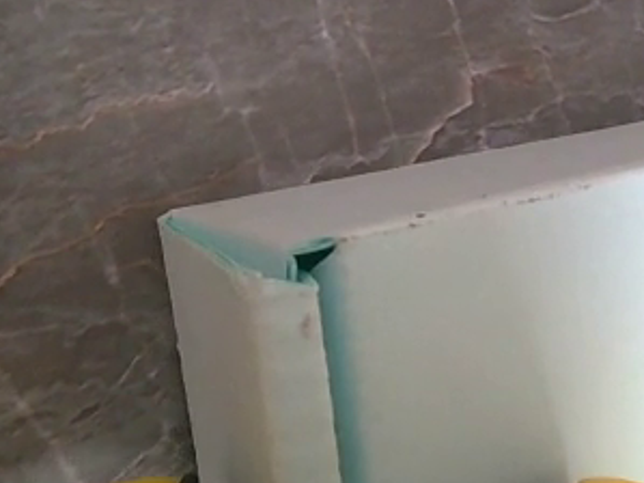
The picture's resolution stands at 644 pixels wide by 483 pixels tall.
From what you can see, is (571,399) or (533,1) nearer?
(571,399)

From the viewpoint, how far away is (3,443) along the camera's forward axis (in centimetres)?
10.6

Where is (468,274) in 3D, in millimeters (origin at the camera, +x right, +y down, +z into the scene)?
(16, 4, 90)

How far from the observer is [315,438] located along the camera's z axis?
0.086 metres

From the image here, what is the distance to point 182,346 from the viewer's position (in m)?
0.110

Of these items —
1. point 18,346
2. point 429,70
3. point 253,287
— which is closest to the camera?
point 253,287

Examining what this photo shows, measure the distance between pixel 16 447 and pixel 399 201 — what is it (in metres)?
0.056

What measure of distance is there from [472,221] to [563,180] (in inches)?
0.58

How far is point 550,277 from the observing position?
0.307 feet

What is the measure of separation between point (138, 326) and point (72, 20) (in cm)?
3.9

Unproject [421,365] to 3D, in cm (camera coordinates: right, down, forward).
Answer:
(1.0, 1.3, 8.7)

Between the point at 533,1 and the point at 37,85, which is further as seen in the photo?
the point at 533,1

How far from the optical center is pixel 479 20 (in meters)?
0.128

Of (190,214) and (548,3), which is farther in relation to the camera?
(548,3)

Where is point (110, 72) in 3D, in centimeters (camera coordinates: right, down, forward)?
(-2.6, -2.1, 10.5)

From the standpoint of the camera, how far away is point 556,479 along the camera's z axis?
0.308 ft

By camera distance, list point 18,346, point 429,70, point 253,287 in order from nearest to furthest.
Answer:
point 253,287 < point 18,346 < point 429,70

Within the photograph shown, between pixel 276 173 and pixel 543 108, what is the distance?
0.048 m

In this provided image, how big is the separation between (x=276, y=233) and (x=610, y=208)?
4.0cm

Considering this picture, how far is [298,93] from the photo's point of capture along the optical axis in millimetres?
117

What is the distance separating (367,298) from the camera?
86mm

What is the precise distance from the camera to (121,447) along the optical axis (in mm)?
113
